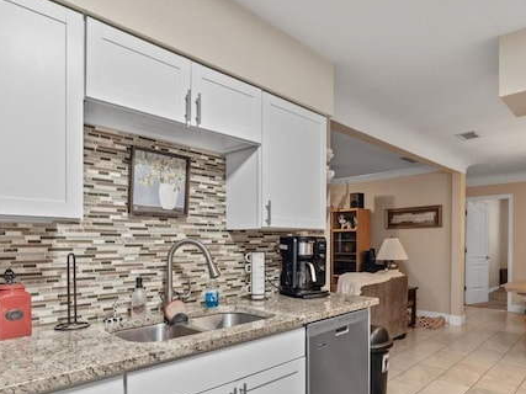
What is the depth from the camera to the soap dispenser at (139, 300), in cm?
185.0
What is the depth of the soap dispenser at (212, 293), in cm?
213.1
